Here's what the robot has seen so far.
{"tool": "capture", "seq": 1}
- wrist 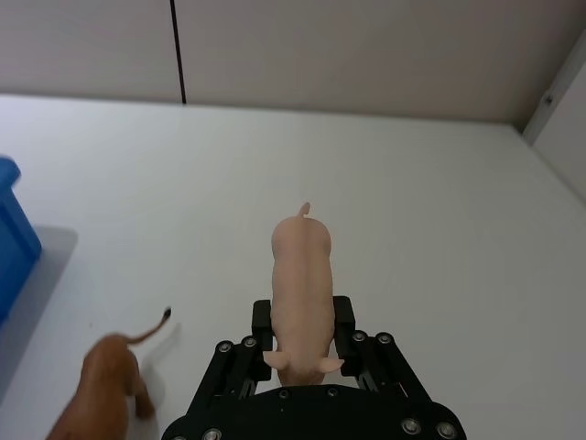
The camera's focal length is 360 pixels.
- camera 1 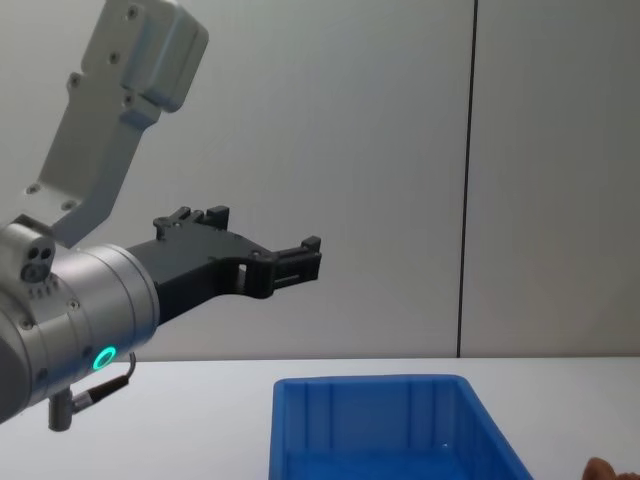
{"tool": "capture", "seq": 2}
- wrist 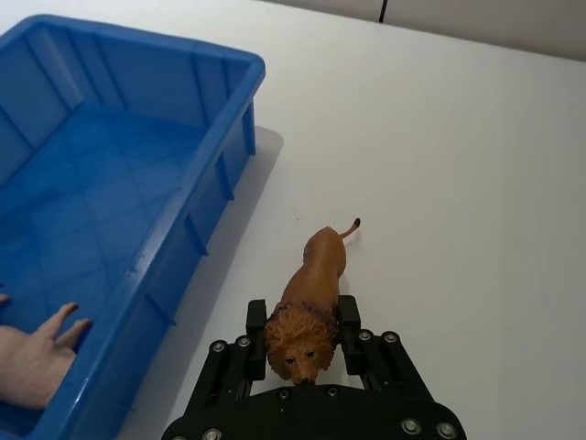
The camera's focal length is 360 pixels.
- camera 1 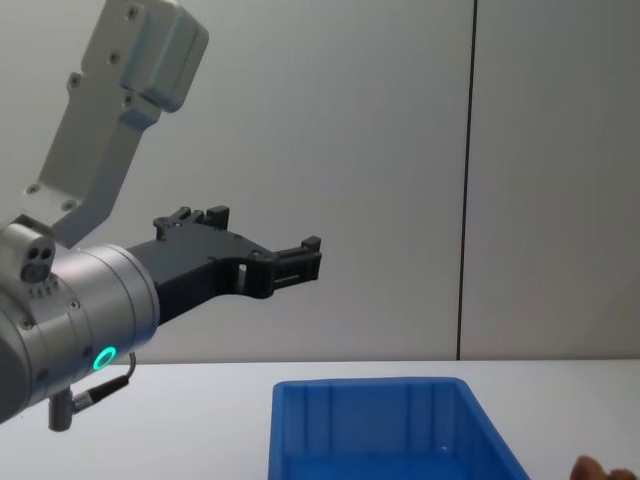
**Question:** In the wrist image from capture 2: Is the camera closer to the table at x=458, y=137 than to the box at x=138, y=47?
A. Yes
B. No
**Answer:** B

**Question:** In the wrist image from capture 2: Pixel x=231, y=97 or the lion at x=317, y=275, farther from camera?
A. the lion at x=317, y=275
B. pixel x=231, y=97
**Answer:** B

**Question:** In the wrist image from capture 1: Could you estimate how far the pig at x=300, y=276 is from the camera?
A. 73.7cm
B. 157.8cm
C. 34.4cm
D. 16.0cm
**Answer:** D

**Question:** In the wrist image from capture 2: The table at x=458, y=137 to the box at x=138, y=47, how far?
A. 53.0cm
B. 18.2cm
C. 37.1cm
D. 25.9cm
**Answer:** D

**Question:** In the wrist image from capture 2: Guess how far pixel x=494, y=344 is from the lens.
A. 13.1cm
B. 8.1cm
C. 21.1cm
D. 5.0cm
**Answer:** C

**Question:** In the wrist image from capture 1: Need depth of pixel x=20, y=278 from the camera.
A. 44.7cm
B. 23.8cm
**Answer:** B

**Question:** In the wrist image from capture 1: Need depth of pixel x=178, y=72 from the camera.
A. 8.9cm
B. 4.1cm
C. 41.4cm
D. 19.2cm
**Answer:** C

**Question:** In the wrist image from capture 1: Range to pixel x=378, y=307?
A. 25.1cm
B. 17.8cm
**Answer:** A

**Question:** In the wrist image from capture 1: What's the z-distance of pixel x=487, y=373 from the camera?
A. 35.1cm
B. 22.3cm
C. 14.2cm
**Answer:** B

